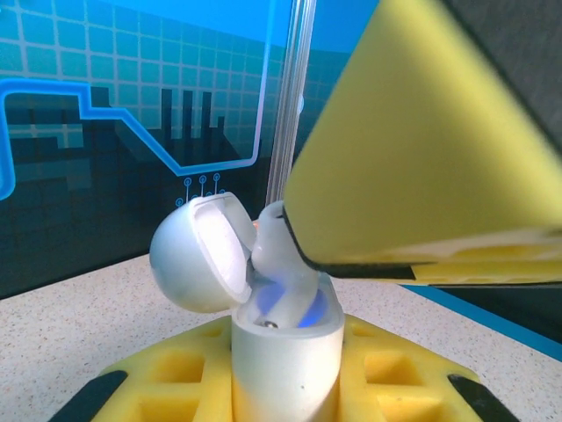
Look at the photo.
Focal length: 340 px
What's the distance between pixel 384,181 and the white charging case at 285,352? My estimate is 1.4 in.
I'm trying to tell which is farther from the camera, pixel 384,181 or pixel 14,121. Pixel 14,121, by depth.
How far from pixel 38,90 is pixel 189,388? It comes to 20.1 in.
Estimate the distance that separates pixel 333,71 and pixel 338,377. ~29.4 in
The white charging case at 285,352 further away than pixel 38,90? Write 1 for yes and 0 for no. 0
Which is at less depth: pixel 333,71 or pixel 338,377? Pixel 338,377 is nearer.
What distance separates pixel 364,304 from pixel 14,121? Roughly 22.5 in in a straight line.
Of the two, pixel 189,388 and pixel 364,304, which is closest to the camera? Looks like pixel 189,388.
